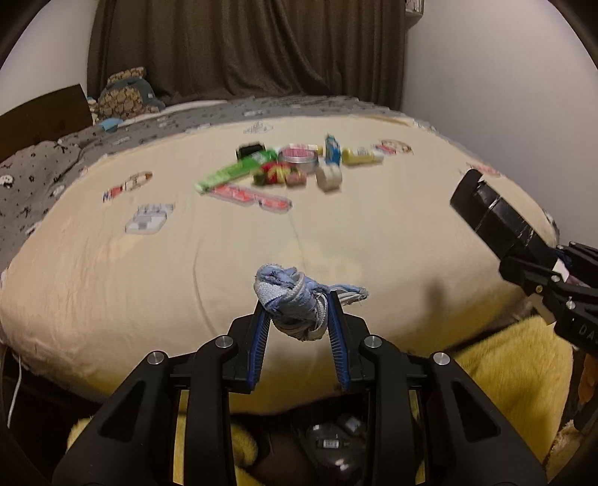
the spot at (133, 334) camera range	15.9 centimeters.
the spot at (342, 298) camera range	13.1 centimeters.
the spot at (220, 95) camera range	130.6 centimeters.
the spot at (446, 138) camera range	62.8 centimeters.
